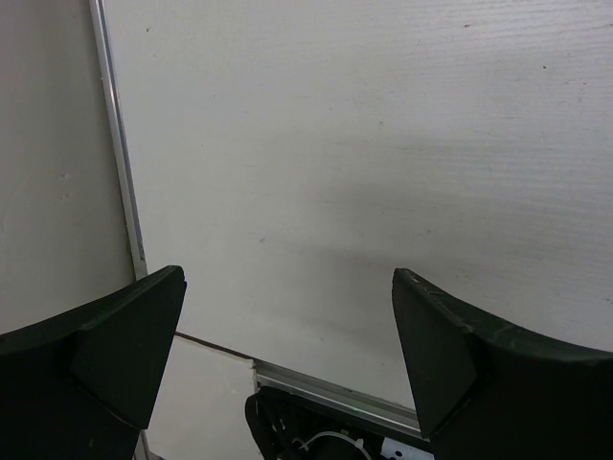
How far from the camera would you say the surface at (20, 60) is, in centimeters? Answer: It's 35.3 cm away.
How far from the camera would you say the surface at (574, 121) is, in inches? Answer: It's about 8.3 in away.
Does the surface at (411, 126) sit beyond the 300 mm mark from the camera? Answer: No.
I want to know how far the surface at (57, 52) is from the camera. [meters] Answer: The surface at (57, 52) sits about 0.380 m away.
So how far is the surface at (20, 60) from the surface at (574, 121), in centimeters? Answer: Looks like 45.5 cm.
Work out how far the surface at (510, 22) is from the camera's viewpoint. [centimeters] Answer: Approximately 21.0 cm.
